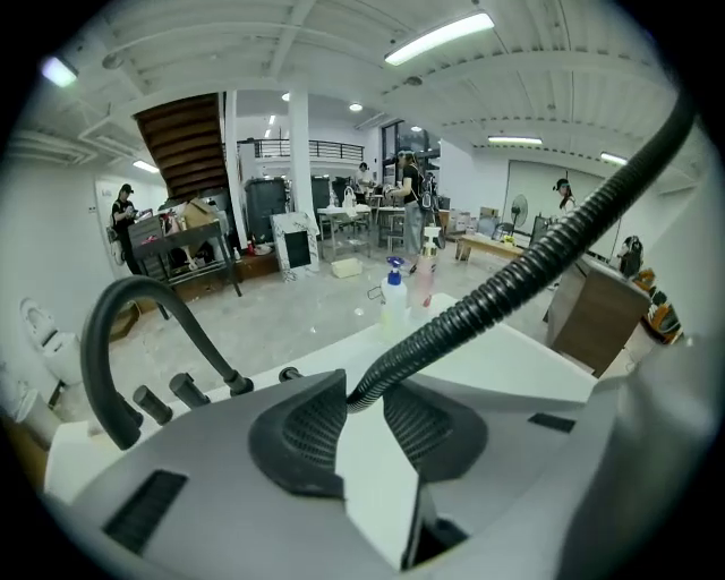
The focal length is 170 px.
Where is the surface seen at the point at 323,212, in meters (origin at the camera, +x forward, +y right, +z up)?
(2.313, -0.559, 1.126)

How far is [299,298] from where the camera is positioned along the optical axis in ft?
5.444

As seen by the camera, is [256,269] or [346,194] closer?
[256,269]

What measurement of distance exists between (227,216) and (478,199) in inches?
251.57

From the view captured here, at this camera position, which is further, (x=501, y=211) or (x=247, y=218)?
(x=501, y=211)

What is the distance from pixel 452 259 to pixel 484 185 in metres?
3.745

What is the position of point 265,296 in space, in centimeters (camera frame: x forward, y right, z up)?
(168.1, -102.8, -6.5)

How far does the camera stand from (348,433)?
248 millimetres

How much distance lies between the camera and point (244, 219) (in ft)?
6.724

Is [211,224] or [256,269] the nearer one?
[211,224]

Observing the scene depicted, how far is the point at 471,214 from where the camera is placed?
4.699 meters

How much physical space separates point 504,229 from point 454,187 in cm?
214.3

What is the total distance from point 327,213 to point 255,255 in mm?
1138

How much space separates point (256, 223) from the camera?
6.761 ft

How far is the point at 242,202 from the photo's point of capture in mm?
2057

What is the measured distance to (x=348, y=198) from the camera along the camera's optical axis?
8.062 feet

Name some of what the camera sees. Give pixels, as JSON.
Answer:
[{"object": "black ribbed hose", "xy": [511, 279]}, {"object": "curved black faucet", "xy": [100, 339]}]

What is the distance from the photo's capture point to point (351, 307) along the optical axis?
1.527 m
